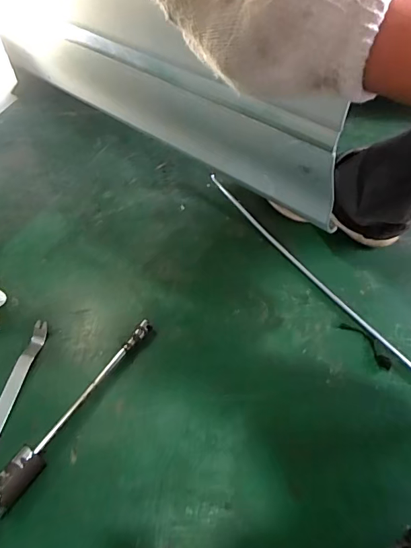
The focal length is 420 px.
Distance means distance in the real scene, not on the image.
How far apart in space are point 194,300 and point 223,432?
22.4 cm

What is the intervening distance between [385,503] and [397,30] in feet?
1.886

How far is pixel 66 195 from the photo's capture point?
2.886 feet

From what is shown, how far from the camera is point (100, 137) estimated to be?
0.989 meters

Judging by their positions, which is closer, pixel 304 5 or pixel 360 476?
pixel 304 5

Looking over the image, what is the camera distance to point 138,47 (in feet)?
1.333

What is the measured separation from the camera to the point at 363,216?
0.707 metres

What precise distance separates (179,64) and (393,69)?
0.229m

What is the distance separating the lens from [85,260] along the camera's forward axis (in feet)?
2.603

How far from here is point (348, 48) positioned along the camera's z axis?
210 millimetres

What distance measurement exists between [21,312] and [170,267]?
272mm

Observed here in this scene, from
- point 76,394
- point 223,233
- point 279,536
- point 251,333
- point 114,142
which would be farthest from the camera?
point 114,142

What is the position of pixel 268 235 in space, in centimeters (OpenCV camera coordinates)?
(12.5, -7.7, 84.4)

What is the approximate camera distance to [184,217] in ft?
2.805

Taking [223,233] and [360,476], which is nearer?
[360,476]

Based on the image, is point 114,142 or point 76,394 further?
point 114,142

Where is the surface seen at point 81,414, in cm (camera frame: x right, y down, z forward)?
(-18.3, 20.6, 62.4)

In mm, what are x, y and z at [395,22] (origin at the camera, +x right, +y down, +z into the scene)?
(90, -118, 201)

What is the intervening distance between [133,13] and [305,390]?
0.553m

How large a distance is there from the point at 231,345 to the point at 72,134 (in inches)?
25.51

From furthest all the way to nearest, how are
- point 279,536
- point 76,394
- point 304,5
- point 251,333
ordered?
point 251,333 > point 76,394 > point 279,536 > point 304,5

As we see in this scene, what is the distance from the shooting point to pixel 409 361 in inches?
28.08

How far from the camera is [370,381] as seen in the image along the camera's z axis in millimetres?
686
